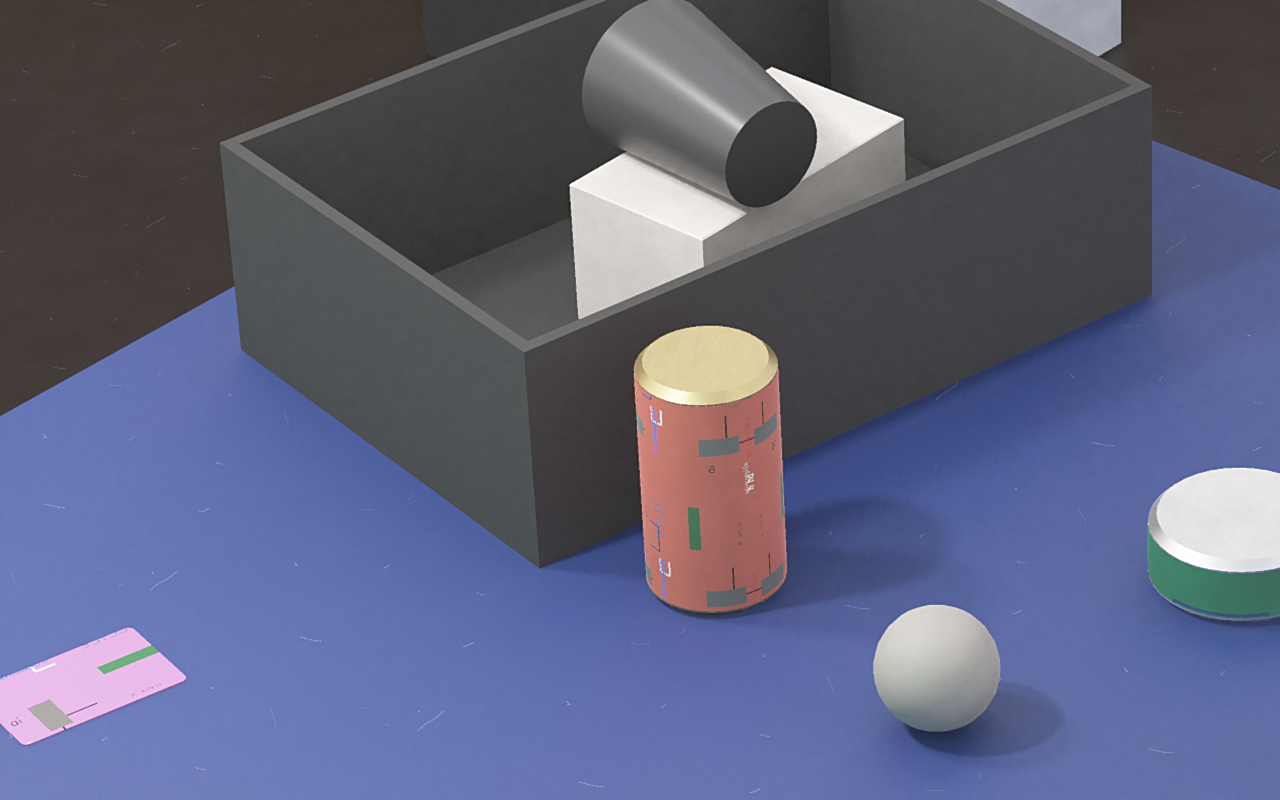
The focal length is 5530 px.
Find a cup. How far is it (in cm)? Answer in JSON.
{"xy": [696, 105], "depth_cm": 269.8}
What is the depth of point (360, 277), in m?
2.653
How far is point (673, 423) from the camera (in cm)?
251.2
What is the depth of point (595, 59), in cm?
273.9
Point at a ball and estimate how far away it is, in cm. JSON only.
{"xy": [936, 668], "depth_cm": 244.5}
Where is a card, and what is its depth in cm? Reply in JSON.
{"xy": [83, 685], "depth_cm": 254.4}
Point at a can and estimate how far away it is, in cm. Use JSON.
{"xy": [711, 469], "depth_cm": 252.0}
